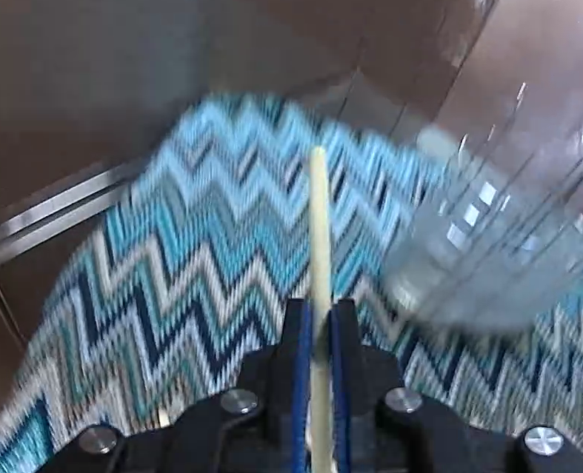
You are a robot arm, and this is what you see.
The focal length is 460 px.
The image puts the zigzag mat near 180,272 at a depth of 311 mm.
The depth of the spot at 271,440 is 80 mm.
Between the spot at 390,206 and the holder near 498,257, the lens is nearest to the holder near 498,257.
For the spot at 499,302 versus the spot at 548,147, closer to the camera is the spot at 499,302.
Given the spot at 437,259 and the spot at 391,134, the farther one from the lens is the spot at 391,134.
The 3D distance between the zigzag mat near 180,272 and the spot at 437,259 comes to 176 mm.
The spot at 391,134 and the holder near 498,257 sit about 802 mm from each other.
